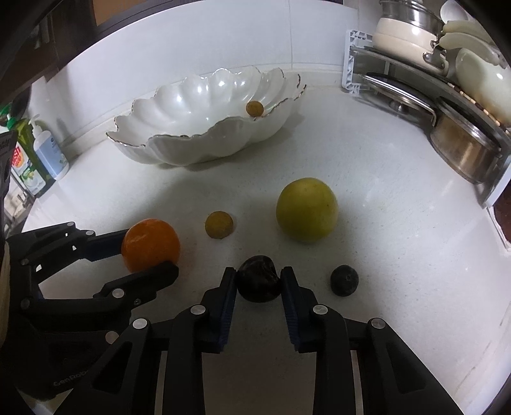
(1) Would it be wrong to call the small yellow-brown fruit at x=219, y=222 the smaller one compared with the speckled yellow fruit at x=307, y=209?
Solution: No
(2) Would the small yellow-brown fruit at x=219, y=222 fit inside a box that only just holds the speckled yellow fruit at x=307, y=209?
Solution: Yes
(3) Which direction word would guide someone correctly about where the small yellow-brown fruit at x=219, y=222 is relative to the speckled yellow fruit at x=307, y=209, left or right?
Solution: Left
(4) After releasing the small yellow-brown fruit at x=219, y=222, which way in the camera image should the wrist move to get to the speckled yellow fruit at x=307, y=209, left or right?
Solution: Right
